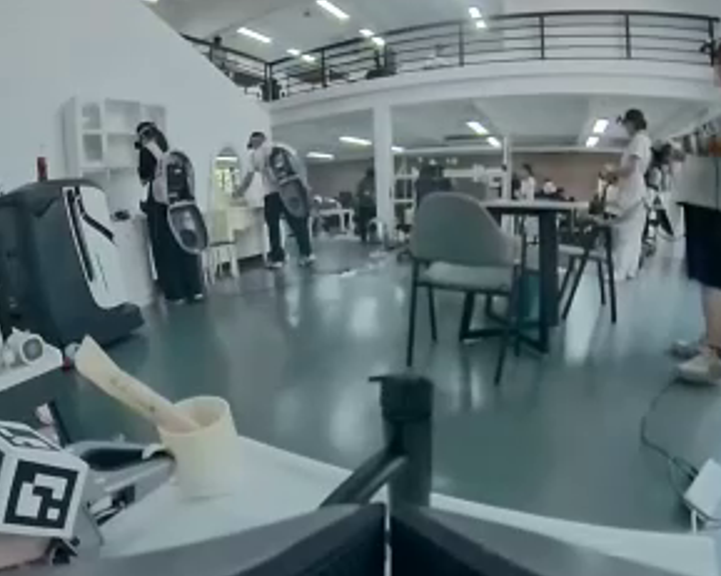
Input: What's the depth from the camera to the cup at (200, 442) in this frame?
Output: About 14.8 inches.
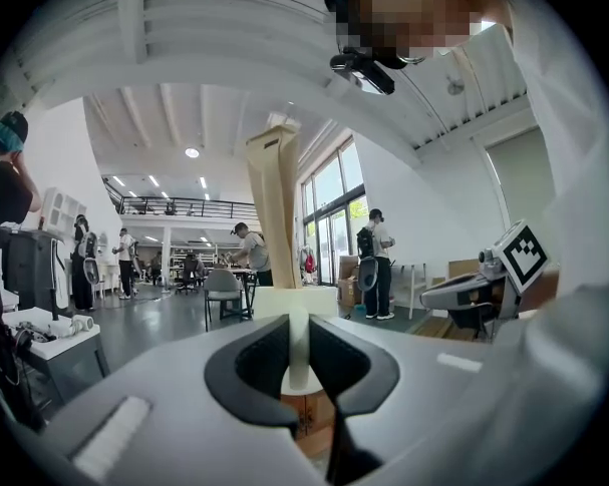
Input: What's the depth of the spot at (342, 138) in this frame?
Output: About 169.7 inches.
